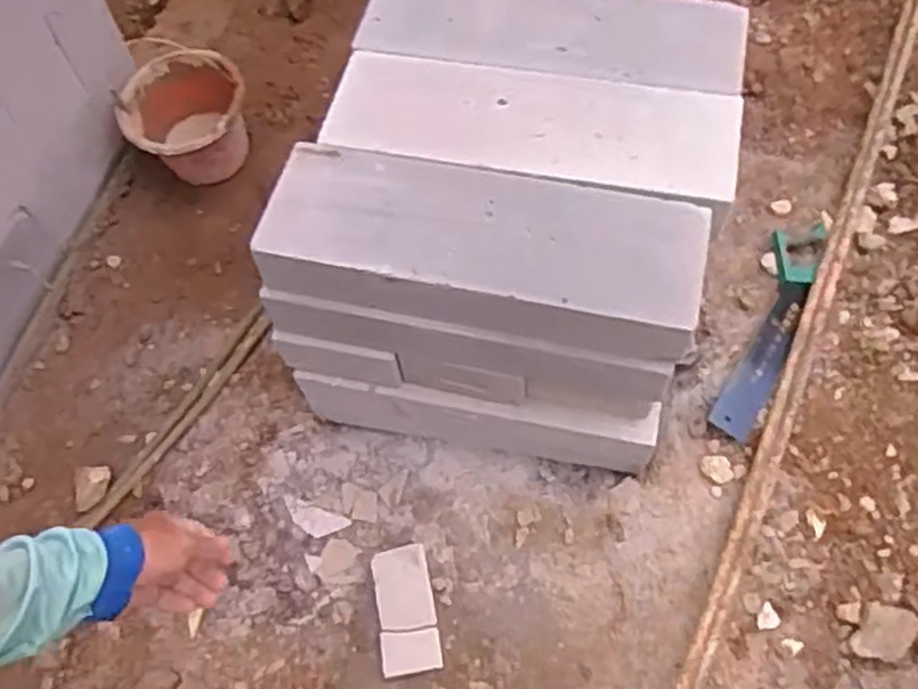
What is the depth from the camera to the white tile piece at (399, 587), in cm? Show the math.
Edges: (396, 547), (409, 630)
Actual size across the view ≈ 14.4 cm
Apparent size = √((409 - 396)² + (630 - 547)²) = 84 px
Focal length ≈ 800 px
Distance = focal length · actual size / apparent size = 800 · 14.4 / 84 = 137.1 cm
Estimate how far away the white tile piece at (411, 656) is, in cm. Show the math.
Edges: (381, 656), (441, 650)
Actual size across the view ≈ 10.2 cm
Apparent size = √((441 - 381)² + (656 - 650)²) = 60 px
Distance = focal length · actual size / apparent size = 800 · 10.2 / 60 = 136.0 cm
